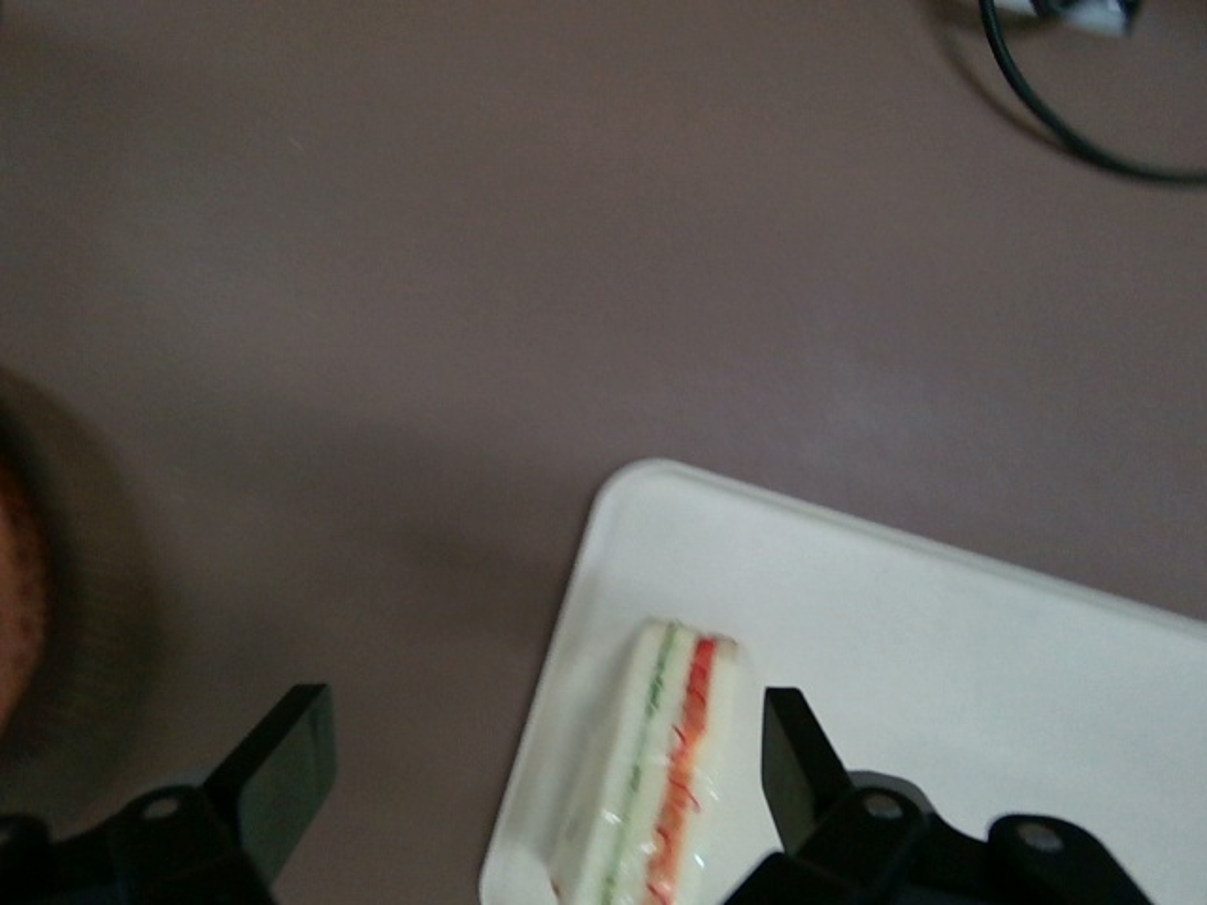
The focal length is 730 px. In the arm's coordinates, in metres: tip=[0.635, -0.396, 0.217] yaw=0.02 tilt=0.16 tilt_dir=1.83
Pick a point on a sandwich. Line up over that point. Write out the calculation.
Sandwich: at (670, 773)
Going straight down, the gripper lands at: (600, 561)
Gap right in the picture ≈ 0.033 m
Gap up in the picture ≈ -0.086 m
Picture right, in the arm's axes = (cos(yaw), sin(yaw)) = (cos(0.02), sin(0.02)) = (1.000, 0.020)
Picture up, in the arm's axes = (-sin(yaw), cos(yaw)) = (-0.020, 1.000)
Move = gap right * picture right + gap up * picture up = 0.033 * (1.000, 0.020) + (-0.086) * (-0.020, 1.000) = (0.035, -0.085) m
Target = tip + move = (0.635, -0.396) + (0.035, -0.085) = (0.670, -0.481) m
Length of the move = sqrt(0.035^2 + (-0.085)^2) = 0.092 m
Already lined up (within 0.02 m)? 0.092 >= 0.02, so no
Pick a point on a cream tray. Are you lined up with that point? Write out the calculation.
Cream tray: at (943, 625)
Going straight down, the gripper lands at: (600, 561)
Gap right in the picture ≈ 0.176 m
Gap up in the picture ≈ -0.035 m
Picture right, in the arm's axes = (cos(yaw), sin(yaw)) = (cos(0.02), sin(0.02)) = (1.000, 0.020)
Picture up, in the arm's axes = (-sin(yaw), cos(yaw)) = (-0.020, 1.000)
Move = gap right * picture right + gap up * picture up = 0.176 * (1.000, 0.020) + (-0.035) * (-0.020, 1.000) = (0.177, -0.031) m
Target = tip + move = (0.635, -0.396) + (0.177, -0.031) = (0.812, -0.427) m
Length of the move = sqrt(0.177^2 + (-0.031)^2) = 0.180 m
Lined up (within 0.02 m)? 0.180 >= 0.02, so no
